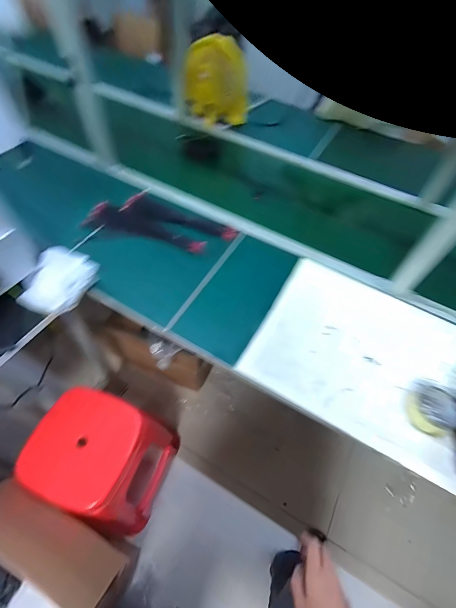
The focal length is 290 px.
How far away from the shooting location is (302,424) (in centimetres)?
123.9

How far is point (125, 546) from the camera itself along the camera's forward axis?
1.030 metres

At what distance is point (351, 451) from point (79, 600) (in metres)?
0.994

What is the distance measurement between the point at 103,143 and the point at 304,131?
0.858m

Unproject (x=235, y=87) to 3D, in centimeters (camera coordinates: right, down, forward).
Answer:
(2.7, -82.7, 112.9)

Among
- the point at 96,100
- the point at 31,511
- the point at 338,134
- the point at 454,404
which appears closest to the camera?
the point at 454,404

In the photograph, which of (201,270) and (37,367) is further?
(37,367)

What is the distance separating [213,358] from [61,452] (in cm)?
51.2

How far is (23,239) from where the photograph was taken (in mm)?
640

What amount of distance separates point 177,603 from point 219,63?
182.8 centimetres

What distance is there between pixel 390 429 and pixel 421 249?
39.7 centimetres

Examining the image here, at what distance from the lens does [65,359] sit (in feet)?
4.519

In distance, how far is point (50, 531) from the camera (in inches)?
29.86

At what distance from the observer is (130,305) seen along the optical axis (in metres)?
0.771

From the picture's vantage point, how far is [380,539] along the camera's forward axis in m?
1.156

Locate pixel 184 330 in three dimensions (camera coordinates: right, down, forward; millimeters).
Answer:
(-103, 61, 690)

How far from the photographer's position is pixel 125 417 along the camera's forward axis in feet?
2.762

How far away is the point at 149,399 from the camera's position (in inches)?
54.79

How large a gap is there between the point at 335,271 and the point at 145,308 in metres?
0.527

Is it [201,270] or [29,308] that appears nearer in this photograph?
[29,308]

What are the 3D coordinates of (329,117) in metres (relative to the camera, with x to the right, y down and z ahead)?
(0.438, -0.807, 1.273)

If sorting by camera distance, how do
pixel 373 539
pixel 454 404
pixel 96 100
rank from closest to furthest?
pixel 454 404, pixel 96 100, pixel 373 539

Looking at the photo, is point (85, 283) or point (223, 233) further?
point (223, 233)
